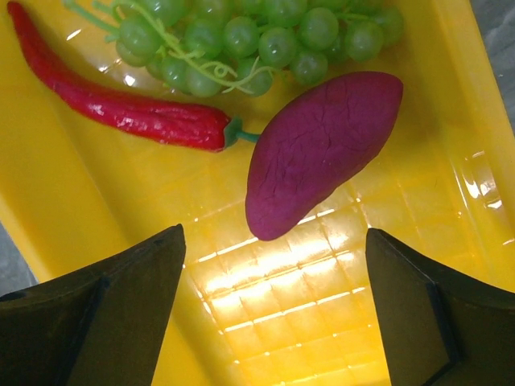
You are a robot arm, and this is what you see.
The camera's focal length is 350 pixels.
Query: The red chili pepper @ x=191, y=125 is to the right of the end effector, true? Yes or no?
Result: No
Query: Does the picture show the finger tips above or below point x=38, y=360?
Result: Above
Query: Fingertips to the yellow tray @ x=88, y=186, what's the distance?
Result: About 156 mm
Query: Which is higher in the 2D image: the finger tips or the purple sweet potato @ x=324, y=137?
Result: The purple sweet potato @ x=324, y=137
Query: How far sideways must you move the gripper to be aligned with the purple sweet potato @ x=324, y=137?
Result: 21 mm to the right
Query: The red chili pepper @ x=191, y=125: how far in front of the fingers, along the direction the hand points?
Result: About 66 mm
